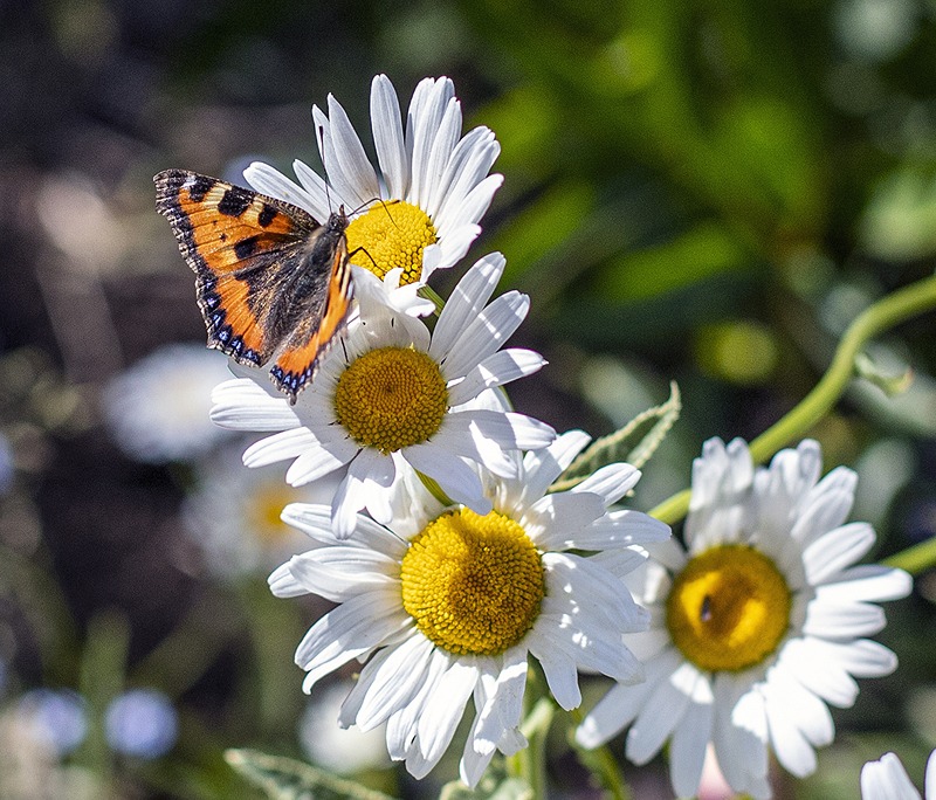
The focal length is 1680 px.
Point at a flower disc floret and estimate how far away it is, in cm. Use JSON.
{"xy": [473, 583], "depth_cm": 21.0}
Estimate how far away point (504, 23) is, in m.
0.388
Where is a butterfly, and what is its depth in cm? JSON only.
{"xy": [261, 273], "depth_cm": 21.9}
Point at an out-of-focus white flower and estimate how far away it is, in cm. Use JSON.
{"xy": [247, 515], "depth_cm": 42.1}
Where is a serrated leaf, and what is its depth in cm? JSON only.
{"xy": [626, 442], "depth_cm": 22.7}
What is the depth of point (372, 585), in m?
0.214
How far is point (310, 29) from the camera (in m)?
0.520
